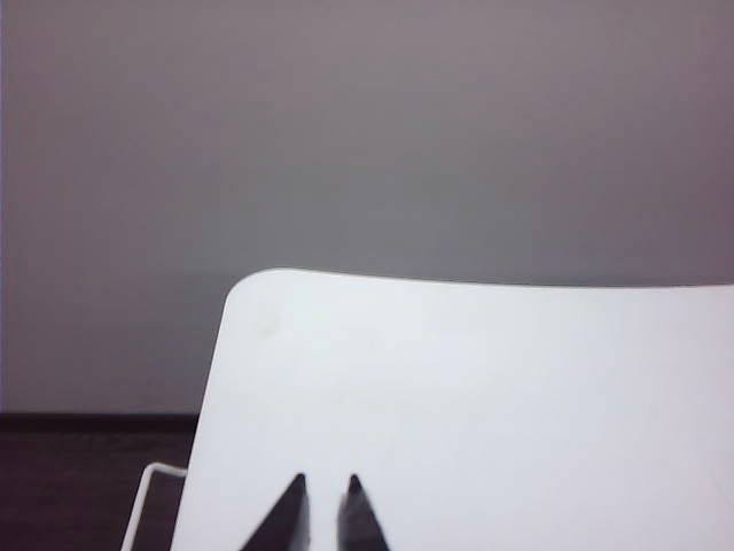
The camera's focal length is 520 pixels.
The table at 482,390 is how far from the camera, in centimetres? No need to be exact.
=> Its depth is about 37 cm.
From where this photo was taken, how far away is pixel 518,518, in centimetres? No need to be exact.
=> Maybe 30 cm.
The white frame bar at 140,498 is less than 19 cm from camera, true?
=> No
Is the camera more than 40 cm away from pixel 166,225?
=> Yes
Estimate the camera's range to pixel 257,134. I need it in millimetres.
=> Close to 721 mm.
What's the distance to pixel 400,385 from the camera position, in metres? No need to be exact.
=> That's 0.37 m.
